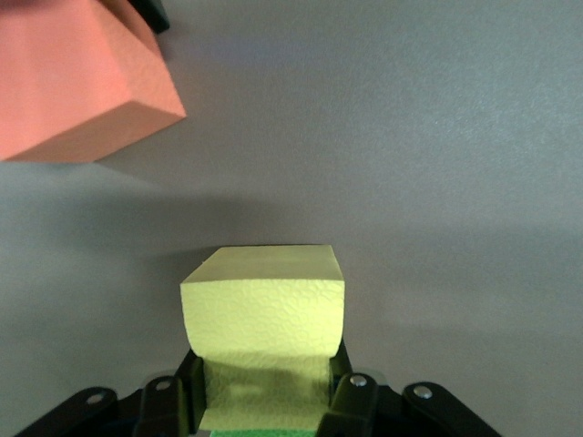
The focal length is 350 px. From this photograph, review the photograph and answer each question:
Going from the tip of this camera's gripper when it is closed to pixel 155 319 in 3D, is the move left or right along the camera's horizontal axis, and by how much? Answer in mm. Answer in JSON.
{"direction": "left", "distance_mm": 71}

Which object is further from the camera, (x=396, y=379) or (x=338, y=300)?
(x=396, y=379)

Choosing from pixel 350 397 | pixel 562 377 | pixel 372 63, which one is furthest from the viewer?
pixel 562 377

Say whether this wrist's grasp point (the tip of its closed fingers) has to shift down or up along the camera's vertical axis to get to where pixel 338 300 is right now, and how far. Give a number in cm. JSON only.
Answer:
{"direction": "up", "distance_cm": 3.2}

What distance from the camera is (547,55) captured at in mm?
171

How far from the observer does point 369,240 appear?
19.2cm

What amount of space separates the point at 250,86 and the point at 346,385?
146mm

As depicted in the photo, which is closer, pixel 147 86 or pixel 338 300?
pixel 338 300

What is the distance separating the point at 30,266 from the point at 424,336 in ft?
0.767

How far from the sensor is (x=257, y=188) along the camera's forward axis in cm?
19.1

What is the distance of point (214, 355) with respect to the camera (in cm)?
12.4

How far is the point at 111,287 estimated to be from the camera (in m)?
0.206

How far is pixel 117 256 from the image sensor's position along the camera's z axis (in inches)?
7.96

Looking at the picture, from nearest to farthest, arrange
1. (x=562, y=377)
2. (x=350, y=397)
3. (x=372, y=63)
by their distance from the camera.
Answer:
(x=350, y=397) → (x=372, y=63) → (x=562, y=377)

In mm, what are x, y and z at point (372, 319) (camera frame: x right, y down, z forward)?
(44, 56, 199)

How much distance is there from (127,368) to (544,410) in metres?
0.247

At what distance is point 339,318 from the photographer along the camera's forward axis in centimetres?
12.0

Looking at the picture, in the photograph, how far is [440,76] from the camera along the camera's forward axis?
0.176 m

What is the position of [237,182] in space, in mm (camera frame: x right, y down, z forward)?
(-31, -20, 191)

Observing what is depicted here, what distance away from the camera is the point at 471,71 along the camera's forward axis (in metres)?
0.175

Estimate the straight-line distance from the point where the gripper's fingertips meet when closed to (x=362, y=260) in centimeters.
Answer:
6.8

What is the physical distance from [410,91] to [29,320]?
0.842ft

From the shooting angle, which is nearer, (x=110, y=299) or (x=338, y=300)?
(x=338, y=300)

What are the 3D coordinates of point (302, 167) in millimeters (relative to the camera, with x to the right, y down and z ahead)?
(5, -28, 188)

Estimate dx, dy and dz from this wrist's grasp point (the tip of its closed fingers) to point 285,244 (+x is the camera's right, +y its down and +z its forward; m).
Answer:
(0.006, -0.046, 0.031)

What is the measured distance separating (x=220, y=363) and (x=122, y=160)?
12.8 cm

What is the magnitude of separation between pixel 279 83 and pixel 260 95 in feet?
0.037
